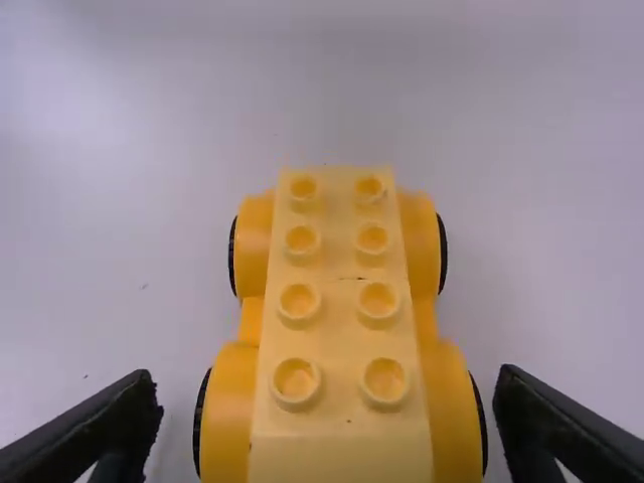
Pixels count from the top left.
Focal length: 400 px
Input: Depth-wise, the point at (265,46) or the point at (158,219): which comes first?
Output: The point at (158,219) is closer.
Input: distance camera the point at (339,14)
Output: Maybe 25.5 centimetres.
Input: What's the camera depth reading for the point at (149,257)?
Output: 14.2 centimetres, roughly.
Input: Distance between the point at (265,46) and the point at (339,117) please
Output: That's roughly 8.3 centimetres.
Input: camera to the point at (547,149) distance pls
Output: Estimated at 17.1 centimetres.
